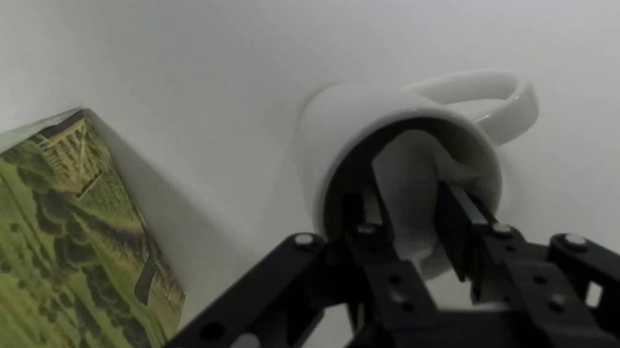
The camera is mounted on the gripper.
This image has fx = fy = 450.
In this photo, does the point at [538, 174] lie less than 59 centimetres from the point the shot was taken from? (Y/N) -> Y.
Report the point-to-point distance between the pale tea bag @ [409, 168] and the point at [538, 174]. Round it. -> Somewhere around 15 centimetres.
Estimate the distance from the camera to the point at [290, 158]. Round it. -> Somewhere near 26 centimetres.
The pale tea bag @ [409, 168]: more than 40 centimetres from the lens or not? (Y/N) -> N.
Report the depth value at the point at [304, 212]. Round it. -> It's about 28 centimetres away.
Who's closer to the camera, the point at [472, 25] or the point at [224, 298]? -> The point at [224, 298] is nearer the lens.
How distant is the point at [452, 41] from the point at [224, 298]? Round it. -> The distance is about 20 centimetres.
